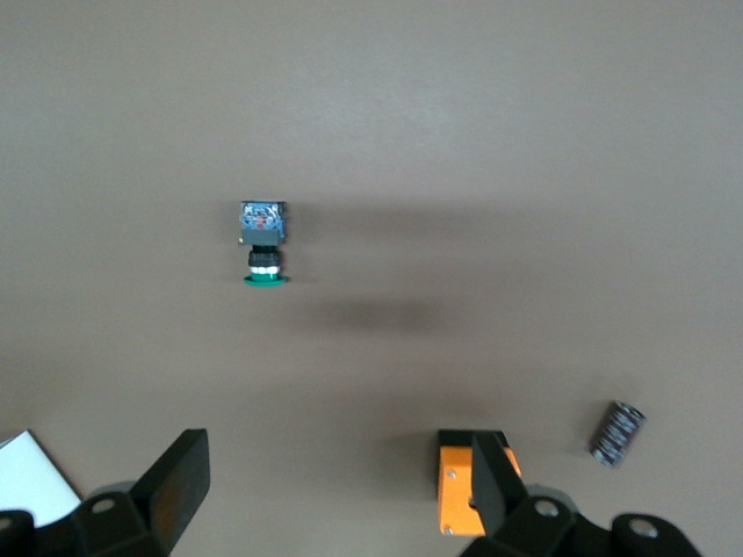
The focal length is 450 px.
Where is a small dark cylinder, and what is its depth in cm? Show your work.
Location: (617, 432)
Endpoints: (597, 461), (631, 405)
Size in the image = √((631 − 597)² + (461 − 405)²) = 66 px
Real size ≈ 6.7 cm
Depth = focal length × real size / size in the image = 450 × 6.7 / 66 = 45.7 cm
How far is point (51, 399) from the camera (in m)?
0.487
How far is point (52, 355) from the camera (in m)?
0.473
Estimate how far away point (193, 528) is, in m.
0.529
